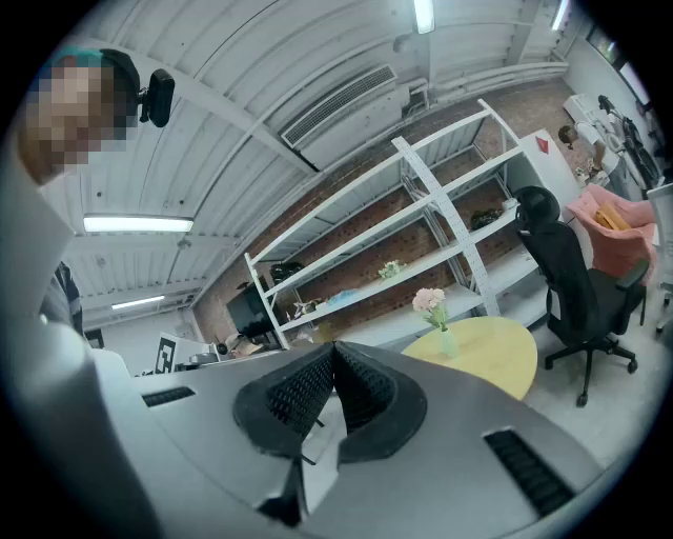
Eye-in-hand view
Prompt: How far away from the viewer does the spot at pixel (323, 184) sit in m? Round it. Leave out the unit.
Response: 2.1

Prompt: Any flowers in view? Reply YES or NO.
Response: YES

